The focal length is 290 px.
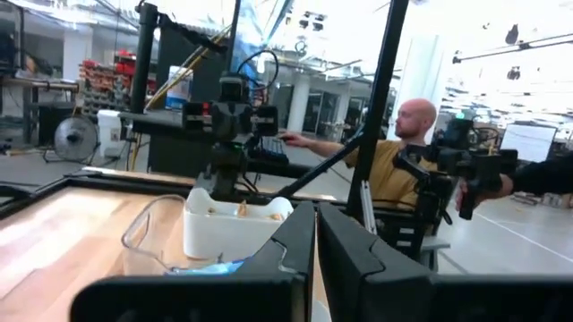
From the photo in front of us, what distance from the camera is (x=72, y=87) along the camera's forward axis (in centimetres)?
326.6

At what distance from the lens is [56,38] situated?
327.3 cm

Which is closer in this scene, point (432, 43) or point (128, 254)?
point (128, 254)

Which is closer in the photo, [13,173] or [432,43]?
[13,173]

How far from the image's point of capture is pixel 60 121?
3154mm

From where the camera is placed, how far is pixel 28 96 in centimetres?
309.5

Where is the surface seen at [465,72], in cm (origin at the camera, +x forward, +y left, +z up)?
(352.8, -216.3, 111.8)

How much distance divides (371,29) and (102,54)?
333.9 centimetres

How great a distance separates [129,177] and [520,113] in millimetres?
4091

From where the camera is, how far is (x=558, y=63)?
302.1cm

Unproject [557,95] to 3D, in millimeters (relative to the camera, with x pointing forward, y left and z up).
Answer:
(3035, -2839, 726)

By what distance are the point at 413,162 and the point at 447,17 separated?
10.311 ft

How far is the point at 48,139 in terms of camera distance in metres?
3.123

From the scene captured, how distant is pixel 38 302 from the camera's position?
0.284 meters

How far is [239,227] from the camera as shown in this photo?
402mm

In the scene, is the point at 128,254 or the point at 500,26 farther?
the point at 500,26

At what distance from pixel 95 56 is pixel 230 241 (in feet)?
12.960

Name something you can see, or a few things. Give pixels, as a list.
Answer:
- seated person (386,177)
